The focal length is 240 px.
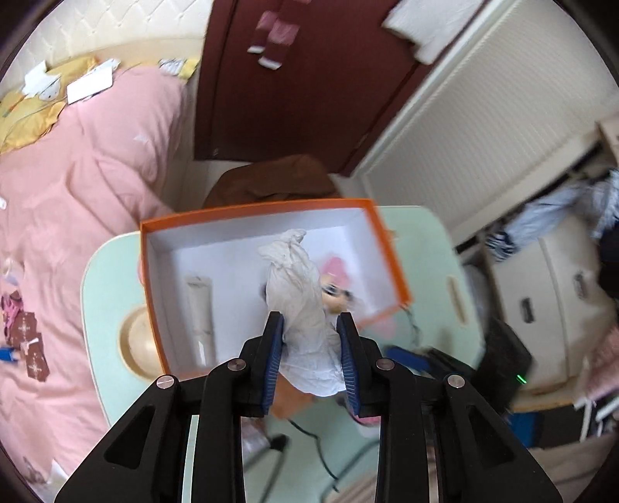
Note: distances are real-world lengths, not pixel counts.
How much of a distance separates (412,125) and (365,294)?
35.65 inches

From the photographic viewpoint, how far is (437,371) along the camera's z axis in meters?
0.204

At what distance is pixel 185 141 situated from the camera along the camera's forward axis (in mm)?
763

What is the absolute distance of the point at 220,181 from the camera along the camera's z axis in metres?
0.685

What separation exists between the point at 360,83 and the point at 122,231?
0.877 meters

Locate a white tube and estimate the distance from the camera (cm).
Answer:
(201, 310), 19.0 cm

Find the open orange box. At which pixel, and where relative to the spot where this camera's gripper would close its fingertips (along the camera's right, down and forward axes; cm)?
(391, 255), offset (8.0, -3.8, 8.7)

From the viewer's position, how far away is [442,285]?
310 millimetres

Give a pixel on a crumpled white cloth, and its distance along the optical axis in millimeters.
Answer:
(302, 294), 121 millimeters

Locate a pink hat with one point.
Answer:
(337, 283)

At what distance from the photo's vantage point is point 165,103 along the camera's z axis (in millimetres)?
378

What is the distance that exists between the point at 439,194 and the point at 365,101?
0.462 m

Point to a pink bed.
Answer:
(77, 194)

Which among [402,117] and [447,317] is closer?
[447,317]

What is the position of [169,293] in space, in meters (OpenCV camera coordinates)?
(-0.123, 0.030, 0.185)

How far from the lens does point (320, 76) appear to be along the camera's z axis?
25.84 inches

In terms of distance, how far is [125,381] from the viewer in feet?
0.482

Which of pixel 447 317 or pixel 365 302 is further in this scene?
pixel 447 317

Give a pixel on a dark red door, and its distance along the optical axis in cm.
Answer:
(294, 85), 68.8 cm

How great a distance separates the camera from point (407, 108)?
0.780 meters

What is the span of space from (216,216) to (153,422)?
6.02 inches

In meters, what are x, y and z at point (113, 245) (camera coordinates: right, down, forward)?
(-0.193, -0.014, 0.179)
